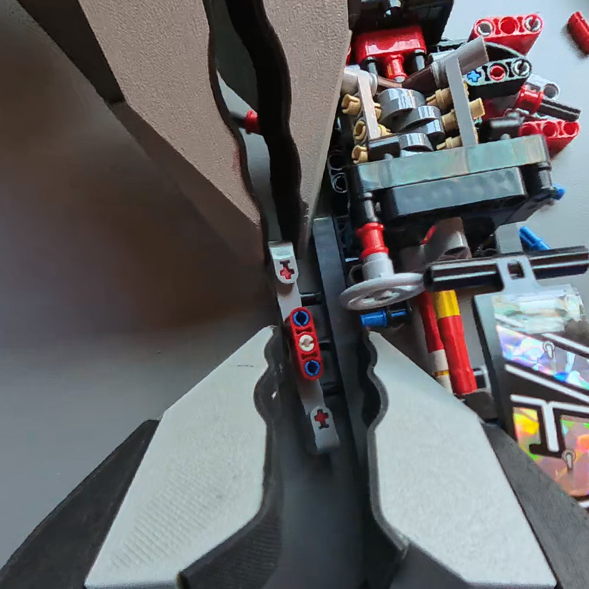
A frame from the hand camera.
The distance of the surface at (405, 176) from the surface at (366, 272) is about 27 mm.
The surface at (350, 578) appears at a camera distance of 134 mm.
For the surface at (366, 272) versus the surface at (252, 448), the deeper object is the surface at (366, 272).
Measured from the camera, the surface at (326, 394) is 146 mm away.
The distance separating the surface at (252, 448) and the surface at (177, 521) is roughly 21 mm.
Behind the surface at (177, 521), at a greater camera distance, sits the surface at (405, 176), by 53 mm.
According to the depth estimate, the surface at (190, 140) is 116 mm from the camera.
